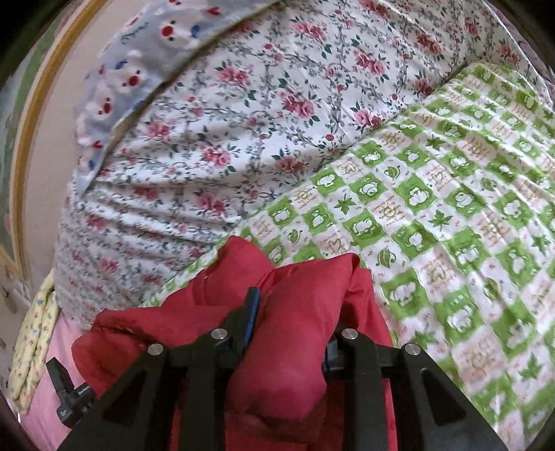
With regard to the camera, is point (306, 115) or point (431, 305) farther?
point (306, 115)

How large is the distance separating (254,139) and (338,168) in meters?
0.133

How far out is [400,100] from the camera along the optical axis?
0.259 meters

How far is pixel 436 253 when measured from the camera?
16.9 centimetres

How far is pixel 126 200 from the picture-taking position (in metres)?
0.297

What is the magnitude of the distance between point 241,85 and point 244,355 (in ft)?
1.081

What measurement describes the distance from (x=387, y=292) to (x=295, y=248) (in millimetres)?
140

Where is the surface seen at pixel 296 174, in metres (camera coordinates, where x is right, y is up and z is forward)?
(0.023, 0.098, 0.323)

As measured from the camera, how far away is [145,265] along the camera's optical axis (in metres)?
0.373

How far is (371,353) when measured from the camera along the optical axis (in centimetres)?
6.7

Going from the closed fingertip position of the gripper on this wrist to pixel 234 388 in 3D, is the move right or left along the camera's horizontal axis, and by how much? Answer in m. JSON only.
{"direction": "left", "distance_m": 0.018}

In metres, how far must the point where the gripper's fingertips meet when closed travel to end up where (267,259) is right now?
0.175

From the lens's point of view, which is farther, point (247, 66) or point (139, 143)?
point (139, 143)

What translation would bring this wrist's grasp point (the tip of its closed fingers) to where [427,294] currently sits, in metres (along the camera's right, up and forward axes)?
(0.133, -0.016, 0.028)

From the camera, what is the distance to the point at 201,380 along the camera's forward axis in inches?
2.14

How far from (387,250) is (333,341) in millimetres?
161

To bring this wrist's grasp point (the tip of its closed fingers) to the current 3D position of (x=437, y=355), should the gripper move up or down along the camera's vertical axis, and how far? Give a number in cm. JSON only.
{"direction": "down", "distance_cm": 6.2}

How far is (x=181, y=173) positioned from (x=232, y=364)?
0.973ft

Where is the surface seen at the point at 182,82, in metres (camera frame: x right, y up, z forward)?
(-0.156, 0.246, 0.244)

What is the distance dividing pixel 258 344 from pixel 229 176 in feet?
0.894

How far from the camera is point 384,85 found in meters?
0.250

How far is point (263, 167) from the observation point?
30.0 centimetres

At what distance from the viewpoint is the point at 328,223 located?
272 mm

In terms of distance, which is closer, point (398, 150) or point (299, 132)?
point (398, 150)

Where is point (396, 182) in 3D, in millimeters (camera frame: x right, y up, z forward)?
(144, 68, 233)
